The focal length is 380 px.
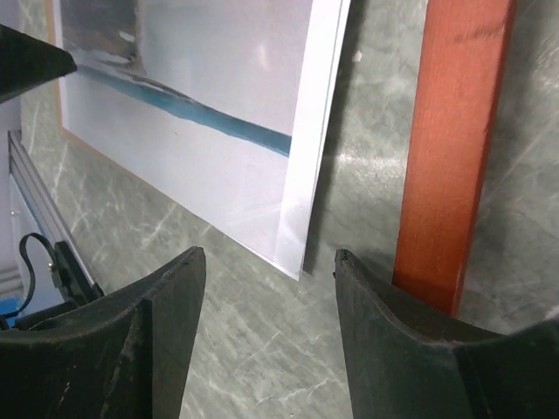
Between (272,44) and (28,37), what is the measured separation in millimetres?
188

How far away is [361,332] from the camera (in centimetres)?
9.7

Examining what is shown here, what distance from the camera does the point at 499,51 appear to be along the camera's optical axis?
0.09 meters

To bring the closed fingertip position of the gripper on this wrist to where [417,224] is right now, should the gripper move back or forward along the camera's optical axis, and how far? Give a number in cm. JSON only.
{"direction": "back", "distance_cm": 3.6}

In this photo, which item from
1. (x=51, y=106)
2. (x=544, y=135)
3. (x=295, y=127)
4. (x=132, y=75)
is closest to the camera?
(x=544, y=135)

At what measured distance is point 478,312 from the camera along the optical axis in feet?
0.41

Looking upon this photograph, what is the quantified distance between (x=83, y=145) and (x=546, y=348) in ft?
1.23

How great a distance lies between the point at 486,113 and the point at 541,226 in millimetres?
39

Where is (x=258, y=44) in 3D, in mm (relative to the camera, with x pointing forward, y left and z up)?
(166, 9, 73)

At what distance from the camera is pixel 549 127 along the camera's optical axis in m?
0.10

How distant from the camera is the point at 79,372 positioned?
0.06m

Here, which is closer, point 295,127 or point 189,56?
point 295,127

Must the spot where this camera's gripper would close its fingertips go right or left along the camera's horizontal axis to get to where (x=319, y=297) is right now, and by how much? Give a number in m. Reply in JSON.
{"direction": "right", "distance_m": 0.022}

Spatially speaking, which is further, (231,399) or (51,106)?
(51,106)

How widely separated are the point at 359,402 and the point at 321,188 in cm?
8.5

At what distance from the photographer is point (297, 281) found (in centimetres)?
18.2

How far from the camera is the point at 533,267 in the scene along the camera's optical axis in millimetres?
110

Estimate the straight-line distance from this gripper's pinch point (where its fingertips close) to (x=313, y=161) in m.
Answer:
0.04

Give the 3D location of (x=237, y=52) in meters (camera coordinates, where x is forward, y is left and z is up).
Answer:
(0.176, 0.020, 0.073)

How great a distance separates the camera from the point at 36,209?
0.49 m

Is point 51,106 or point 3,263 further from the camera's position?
point 3,263

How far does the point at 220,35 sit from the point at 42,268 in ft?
1.53

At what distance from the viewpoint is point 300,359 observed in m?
0.19

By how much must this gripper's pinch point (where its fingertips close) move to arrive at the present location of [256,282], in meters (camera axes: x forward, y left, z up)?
(0.055, 0.008, -0.021)

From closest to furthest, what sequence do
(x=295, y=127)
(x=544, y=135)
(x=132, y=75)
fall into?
(x=544, y=135) → (x=295, y=127) → (x=132, y=75)

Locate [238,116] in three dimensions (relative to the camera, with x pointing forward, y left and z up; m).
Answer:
(0.184, 0.020, 0.045)

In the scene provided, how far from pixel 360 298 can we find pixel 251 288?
0.12m
